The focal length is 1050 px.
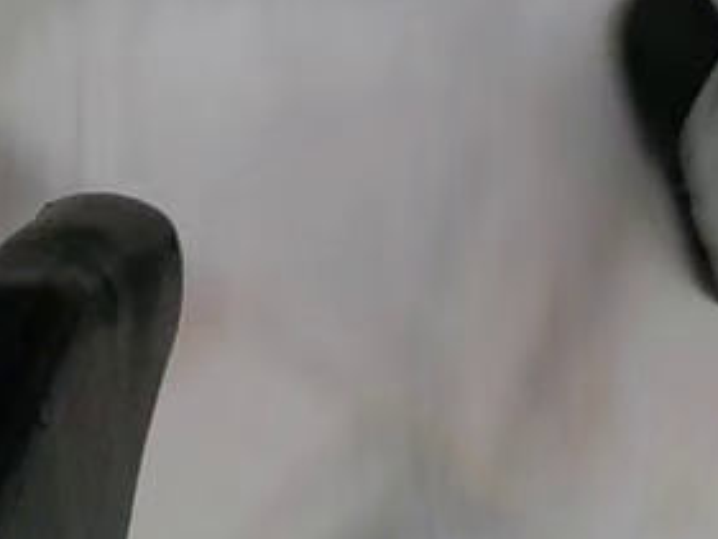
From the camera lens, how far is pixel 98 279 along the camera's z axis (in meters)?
0.081

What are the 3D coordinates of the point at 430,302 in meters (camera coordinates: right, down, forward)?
(0.044, 0.020, 0.633)

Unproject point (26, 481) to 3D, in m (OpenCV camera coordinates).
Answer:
(-0.020, 0.012, 0.064)

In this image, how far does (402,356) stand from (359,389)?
1.35 inches

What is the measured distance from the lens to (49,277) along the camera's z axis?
0.078 meters

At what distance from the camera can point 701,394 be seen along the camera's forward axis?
0.615m

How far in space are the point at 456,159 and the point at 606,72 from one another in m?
0.101

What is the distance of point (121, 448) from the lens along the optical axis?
0.089 meters

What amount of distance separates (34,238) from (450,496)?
58.9cm

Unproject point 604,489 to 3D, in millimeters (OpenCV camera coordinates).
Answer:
(148, 132, 636)

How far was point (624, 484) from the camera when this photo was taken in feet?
2.079

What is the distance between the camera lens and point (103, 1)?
63.2 centimetres

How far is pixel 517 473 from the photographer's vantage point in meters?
0.643

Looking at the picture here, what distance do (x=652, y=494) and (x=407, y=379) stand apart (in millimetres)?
162

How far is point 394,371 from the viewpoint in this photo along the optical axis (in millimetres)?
644

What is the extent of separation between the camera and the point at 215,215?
25.38 inches
